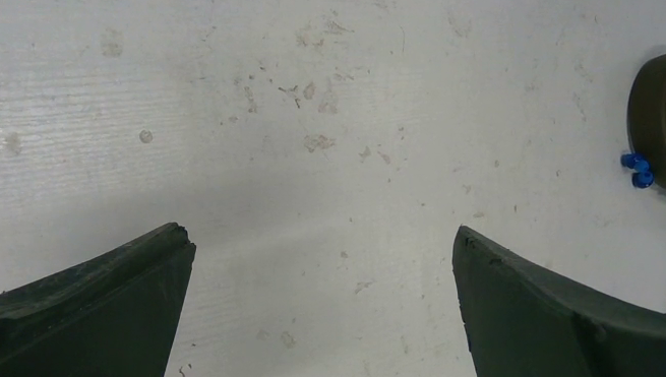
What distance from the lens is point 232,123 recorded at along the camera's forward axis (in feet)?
0.826

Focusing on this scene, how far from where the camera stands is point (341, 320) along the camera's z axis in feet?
0.946

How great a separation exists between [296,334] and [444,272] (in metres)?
0.123

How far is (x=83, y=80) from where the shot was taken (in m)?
0.216

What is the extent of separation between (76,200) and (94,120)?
1.61 inches

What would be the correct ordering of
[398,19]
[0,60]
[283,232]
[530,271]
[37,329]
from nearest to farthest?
[37,329] → [530,271] → [0,60] → [283,232] → [398,19]

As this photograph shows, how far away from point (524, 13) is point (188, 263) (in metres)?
0.347

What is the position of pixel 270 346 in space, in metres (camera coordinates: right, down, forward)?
(-0.037, 0.095, 0.266)

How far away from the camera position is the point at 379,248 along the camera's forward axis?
30.1 cm

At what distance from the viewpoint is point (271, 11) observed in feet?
0.857

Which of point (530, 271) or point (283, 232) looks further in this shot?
point (283, 232)

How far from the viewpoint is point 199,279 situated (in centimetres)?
24.5

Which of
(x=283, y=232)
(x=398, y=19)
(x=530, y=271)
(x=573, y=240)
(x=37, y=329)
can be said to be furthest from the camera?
(x=573, y=240)

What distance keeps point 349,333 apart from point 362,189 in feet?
0.314

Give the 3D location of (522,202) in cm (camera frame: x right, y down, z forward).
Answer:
(15.8, 1.2, 36.7)

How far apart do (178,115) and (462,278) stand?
17.4cm

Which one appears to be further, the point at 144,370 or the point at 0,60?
the point at 0,60

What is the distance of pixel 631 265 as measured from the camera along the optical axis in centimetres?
44.7

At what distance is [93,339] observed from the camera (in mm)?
91

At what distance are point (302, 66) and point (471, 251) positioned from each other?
0.182 m

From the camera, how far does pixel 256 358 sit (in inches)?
10.32

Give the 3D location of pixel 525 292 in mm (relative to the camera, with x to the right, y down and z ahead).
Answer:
(40, 21, 90)
